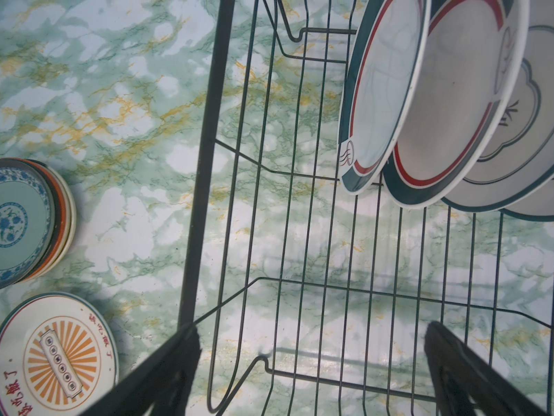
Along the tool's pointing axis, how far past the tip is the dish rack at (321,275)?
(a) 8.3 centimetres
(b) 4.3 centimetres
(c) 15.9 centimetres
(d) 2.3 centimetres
(c)
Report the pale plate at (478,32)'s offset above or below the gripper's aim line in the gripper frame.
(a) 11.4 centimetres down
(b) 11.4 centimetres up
(b)
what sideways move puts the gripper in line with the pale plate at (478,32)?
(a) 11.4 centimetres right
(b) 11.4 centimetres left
(a)
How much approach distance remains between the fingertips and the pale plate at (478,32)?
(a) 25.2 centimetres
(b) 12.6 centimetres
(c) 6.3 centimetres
(b)
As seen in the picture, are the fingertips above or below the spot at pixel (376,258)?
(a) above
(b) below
(b)
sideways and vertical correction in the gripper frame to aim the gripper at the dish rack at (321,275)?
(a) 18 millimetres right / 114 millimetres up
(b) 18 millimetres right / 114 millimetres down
(b)
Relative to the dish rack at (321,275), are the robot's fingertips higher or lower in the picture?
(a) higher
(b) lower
(b)
